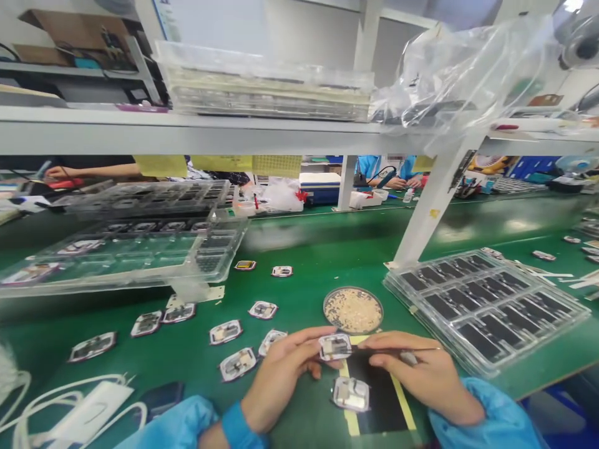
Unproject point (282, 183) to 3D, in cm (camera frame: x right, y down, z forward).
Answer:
(-7.2, -23.7, 84.7)

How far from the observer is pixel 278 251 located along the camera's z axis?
2.004 feet

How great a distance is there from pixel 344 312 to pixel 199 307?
0.942ft

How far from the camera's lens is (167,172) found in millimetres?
650

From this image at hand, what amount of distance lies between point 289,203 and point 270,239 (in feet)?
0.79

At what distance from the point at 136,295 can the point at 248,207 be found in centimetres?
48.3

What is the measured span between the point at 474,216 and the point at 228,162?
5.254 ft

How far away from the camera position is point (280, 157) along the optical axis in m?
0.65

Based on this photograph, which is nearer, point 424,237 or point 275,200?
point 424,237

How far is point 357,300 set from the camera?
0.39m

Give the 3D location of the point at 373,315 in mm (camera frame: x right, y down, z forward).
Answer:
(142, 231, 361)

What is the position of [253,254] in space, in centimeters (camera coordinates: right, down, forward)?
(-13.5, 11.7, 60.0)

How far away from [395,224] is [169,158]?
833mm

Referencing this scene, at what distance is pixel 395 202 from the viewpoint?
3.101 feet

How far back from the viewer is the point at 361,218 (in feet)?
2.75

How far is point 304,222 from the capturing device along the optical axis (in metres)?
0.83

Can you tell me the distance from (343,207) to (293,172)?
306mm

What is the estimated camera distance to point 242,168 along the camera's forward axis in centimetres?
66.2

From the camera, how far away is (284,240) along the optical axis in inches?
27.13
